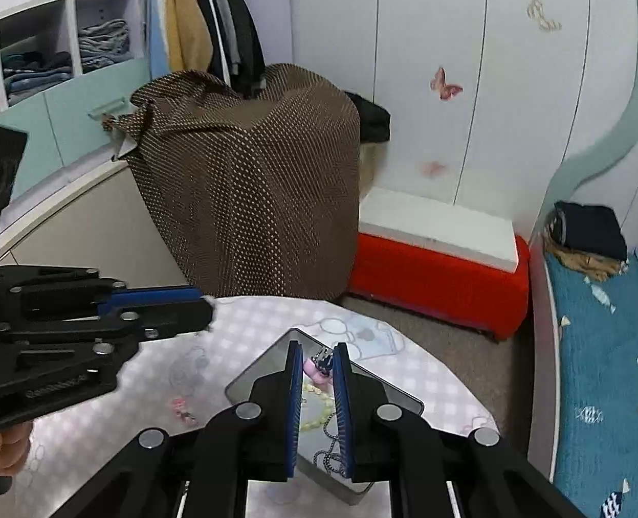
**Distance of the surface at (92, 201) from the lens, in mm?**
693

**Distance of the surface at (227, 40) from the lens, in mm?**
923

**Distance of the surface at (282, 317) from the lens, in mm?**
392

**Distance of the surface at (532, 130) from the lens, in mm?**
917

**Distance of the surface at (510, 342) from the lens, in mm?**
1128

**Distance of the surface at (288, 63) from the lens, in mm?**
1033

